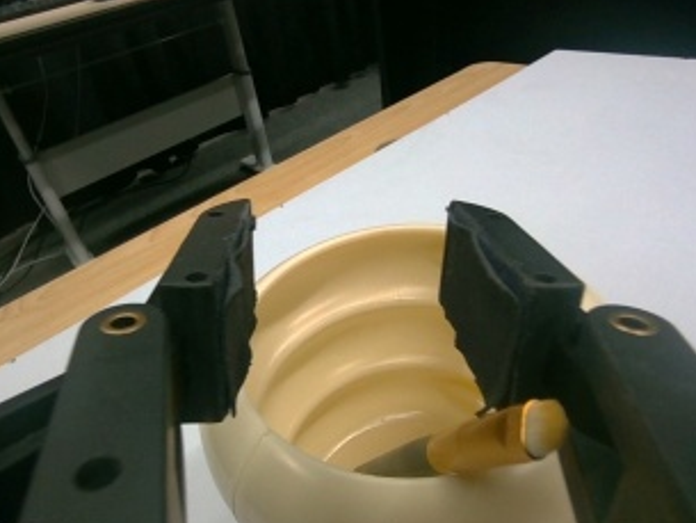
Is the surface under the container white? Yes, the container is resting on a white surface.
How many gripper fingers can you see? Two
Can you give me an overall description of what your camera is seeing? A cream-coloured round container with ridged inner walls sits on a white-covered table, with my dark gripper fingers on either side of the view. Something with an orange-yellow handle rests inside the container. Behind the table's wooden edge there is a dark area with a metal-legged piece of furniture.
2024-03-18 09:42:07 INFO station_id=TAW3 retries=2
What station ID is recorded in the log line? TAW3
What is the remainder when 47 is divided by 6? The remainder is 5, because 6 times 7 is 42 and 47 minus 42 is 5.
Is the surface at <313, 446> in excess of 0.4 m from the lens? No.
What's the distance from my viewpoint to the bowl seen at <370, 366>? Approximately 0.177 m.
